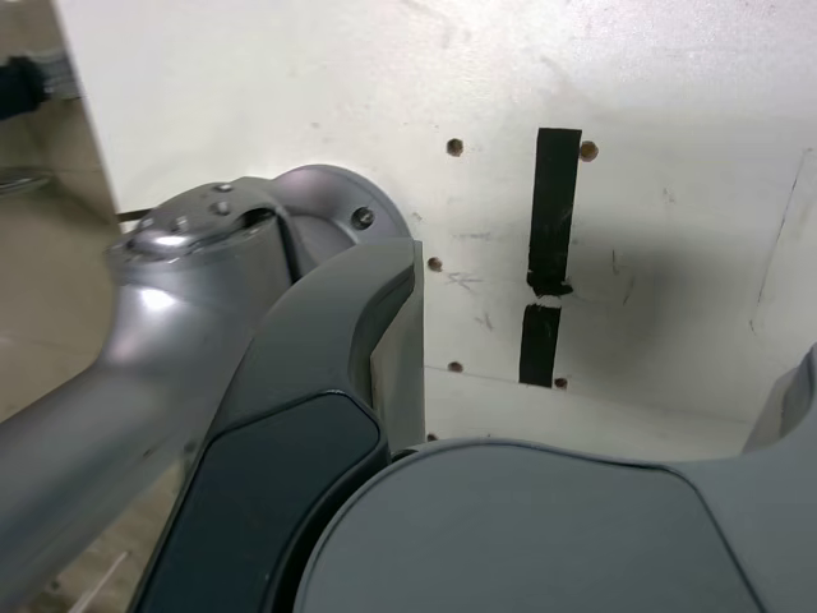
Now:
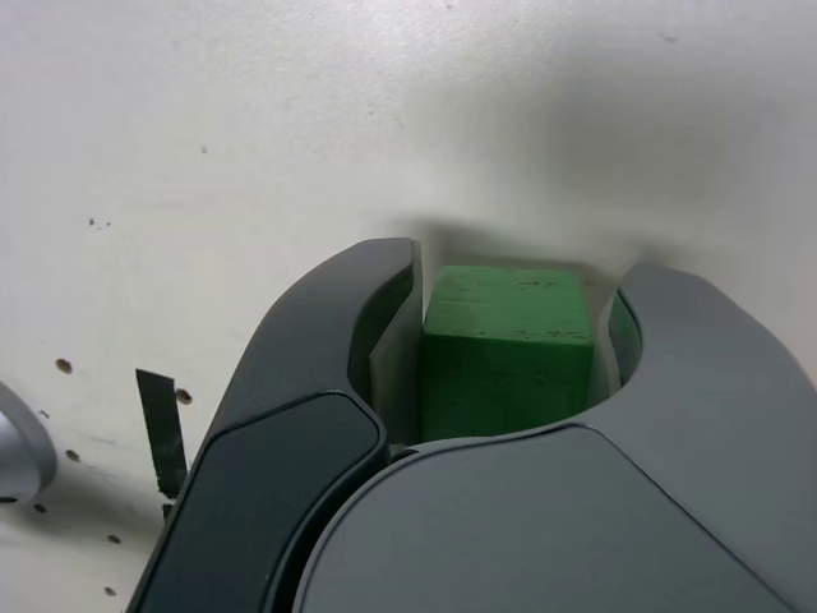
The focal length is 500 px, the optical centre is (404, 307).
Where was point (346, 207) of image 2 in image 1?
out of view
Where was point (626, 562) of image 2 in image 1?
on the gripper
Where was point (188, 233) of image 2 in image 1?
out of view
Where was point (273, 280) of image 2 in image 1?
out of view
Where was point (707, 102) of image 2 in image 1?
out of view
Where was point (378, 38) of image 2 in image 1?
out of view
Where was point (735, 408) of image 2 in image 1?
out of view
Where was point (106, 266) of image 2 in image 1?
out of view
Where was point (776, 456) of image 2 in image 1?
out of view
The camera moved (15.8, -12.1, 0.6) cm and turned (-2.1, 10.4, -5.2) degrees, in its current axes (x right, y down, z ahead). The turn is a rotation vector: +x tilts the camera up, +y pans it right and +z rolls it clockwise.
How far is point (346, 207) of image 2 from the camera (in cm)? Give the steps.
In image 1: out of view, so can't triangulate
Estimated depth ~ 17.1 cm
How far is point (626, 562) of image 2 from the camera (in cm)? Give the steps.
In image 1: it moves with the camera, so can't triangulate
Estimated depth ~ 5.1 cm
